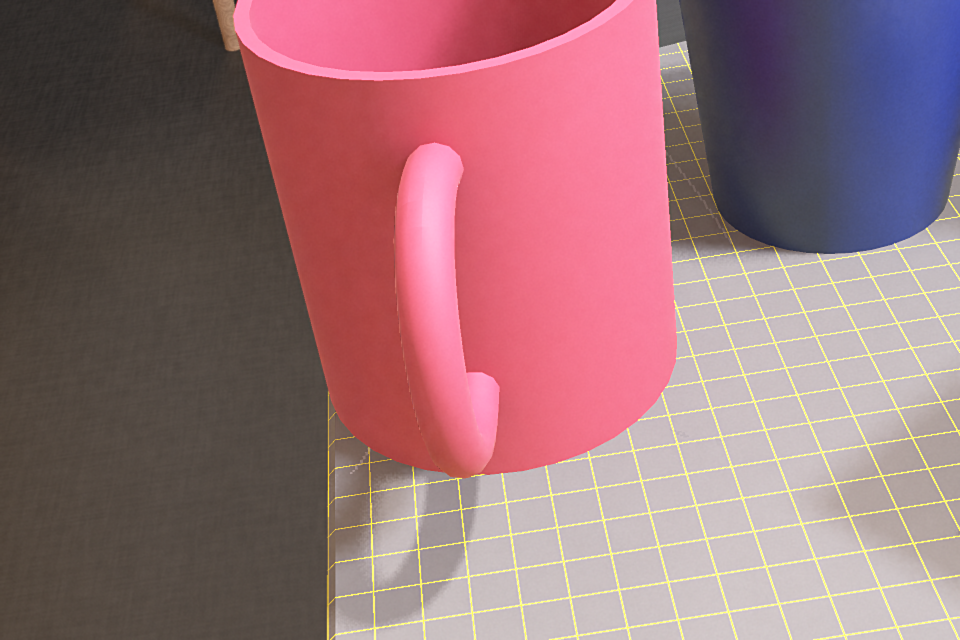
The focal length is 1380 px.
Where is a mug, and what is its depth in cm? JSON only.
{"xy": [521, 224], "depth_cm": 25.3}
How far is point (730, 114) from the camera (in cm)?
32.2
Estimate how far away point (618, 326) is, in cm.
27.8
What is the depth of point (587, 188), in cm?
25.5
